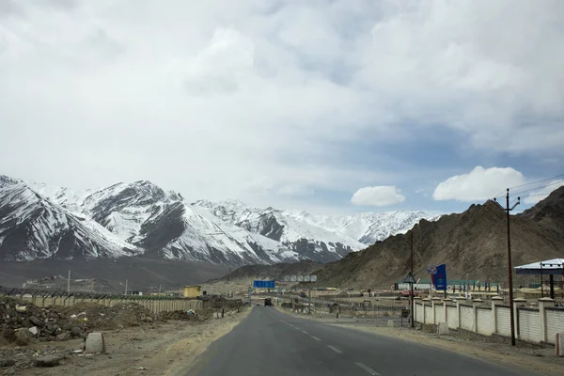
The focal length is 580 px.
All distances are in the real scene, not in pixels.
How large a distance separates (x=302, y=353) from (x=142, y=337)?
64.5 feet

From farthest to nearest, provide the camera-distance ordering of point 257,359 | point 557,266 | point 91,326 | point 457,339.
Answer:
1. point 557,266
2. point 91,326
3. point 457,339
4. point 257,359

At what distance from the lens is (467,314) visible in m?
38.6

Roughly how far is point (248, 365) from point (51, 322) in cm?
2361

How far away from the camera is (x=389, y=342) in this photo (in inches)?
1101

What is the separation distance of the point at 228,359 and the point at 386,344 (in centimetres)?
936

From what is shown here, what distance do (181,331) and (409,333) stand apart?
1947 cm

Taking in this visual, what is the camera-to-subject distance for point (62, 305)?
59.2 meters

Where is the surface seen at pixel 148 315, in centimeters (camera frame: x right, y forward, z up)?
(-1369, 5978, -1311)

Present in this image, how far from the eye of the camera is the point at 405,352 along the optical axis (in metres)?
22.2

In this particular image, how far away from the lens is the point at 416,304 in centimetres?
5253

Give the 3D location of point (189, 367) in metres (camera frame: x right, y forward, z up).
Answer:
(-2.91, 18.22, -5.62)

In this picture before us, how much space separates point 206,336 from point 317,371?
2317cm

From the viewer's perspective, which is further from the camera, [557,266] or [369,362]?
[557,266]

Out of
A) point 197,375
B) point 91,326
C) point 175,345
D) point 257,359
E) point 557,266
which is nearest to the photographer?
point 197,375

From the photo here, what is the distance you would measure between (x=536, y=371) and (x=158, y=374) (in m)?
11.4

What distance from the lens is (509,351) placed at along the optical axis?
27109 mm

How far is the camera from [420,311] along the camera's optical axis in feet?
167

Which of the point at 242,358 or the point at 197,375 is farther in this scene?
the point at 242,358

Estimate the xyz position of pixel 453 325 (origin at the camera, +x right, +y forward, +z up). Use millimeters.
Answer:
(12214, 41344, -9805)

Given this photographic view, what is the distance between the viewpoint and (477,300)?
1473 inches

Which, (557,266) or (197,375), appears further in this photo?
(557,266)

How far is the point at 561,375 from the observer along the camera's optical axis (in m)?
17.1
